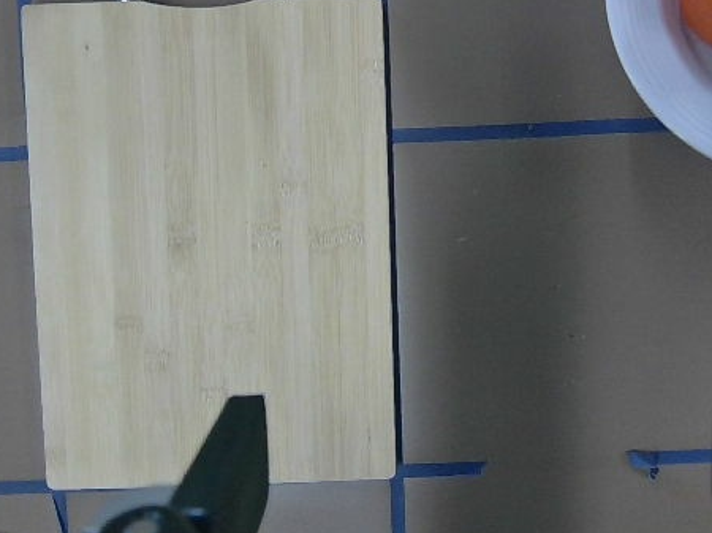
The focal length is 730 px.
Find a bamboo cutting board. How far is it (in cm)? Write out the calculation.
Pixel: (208, 143)
Edge pixels: (34, 247), (389, 236)
Span in the image = √((389 - 34)² + (247 - 236)²) = 355 px
Actual span ≈ 24.0 cm
Distance from the camera = focal length · actual span / span in the image = 730 · 24.0 / 355 = 49.4 cm
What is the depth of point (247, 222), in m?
0.498
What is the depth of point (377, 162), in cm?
49.6
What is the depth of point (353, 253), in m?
0.499
